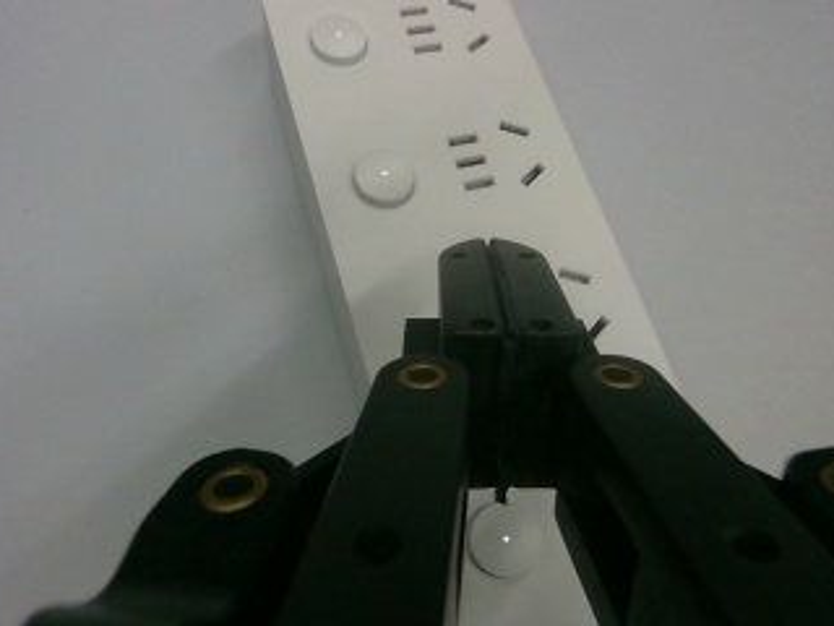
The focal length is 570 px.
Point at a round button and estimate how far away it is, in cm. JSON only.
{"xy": [340, 40], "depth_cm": 14.7}
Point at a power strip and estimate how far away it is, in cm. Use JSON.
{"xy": [436, 155], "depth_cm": 14.2}
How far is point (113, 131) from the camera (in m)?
0.164
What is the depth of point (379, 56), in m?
0.149
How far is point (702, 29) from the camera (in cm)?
21.6
